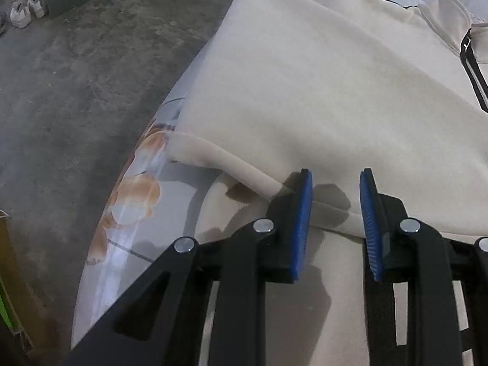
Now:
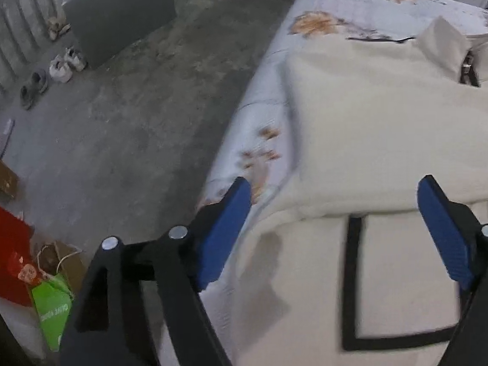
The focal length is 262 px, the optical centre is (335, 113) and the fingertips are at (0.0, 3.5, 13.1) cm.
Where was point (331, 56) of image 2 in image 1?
out of view
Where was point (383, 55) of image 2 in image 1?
[386, 14]
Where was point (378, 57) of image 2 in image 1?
[380, 13]
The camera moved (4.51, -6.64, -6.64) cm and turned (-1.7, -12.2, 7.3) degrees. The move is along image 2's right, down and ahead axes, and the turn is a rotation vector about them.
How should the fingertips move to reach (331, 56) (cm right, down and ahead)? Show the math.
In image 1: out of view, so can't triangulate
Estimated depth ~ 30.6 cm
Right of the camera ~ -0.4 cm
Down from the camera ~ -6.8 cm
From the fingertips = (right, down, depth) - fingertips = (-0.4, -6.8, 30.6) - (0.0, 3.5, 13.1) = (-0.4, -10.3, 17.5) cm
Between the fingers? no
